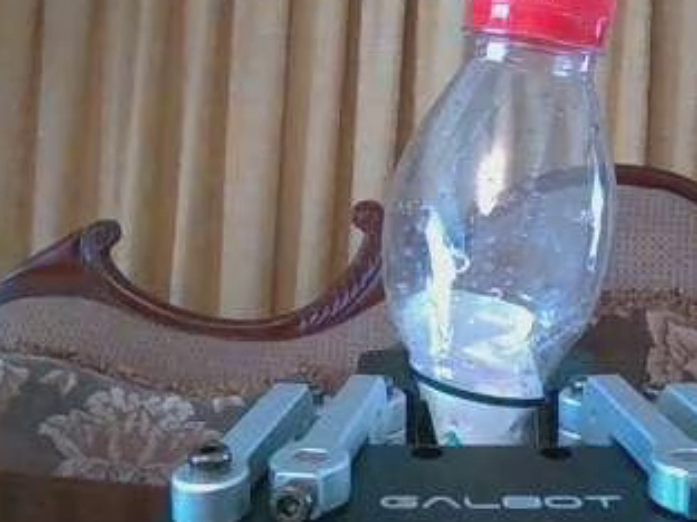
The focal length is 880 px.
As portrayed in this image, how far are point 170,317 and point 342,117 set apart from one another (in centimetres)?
76.0

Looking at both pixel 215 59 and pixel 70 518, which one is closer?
pixel 70 518

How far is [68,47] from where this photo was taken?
2418 mm

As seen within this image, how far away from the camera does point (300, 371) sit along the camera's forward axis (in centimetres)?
170.9

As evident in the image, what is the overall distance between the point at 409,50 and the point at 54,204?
1.059m

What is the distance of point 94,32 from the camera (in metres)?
2.406

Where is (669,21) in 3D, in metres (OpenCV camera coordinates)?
(0.846, -0.632, 2.195)

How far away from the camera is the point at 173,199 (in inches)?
95.19

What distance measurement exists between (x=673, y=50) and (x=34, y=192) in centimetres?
177.4

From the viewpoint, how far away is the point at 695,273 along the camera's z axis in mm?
1649

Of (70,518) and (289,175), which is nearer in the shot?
(70,518)

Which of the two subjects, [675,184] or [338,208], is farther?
[338,208]

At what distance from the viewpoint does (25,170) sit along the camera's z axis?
2478 mm

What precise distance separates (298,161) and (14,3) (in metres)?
0.903

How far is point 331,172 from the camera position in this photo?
234.2cm

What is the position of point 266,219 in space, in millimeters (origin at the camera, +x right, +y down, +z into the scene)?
(-213, -114, 2369)

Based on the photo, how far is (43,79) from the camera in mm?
2437

